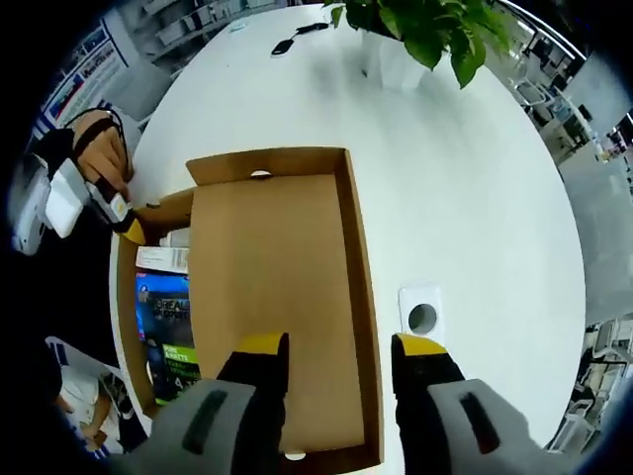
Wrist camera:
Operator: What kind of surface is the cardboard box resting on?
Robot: It is resting on a smooth white tabletop.
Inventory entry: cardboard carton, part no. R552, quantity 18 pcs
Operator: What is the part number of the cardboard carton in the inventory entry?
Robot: The part number is R552.
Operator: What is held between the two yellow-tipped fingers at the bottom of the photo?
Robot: Nothing is held between them; the fingers are open.
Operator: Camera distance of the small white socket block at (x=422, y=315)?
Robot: about 23.9 centimetres
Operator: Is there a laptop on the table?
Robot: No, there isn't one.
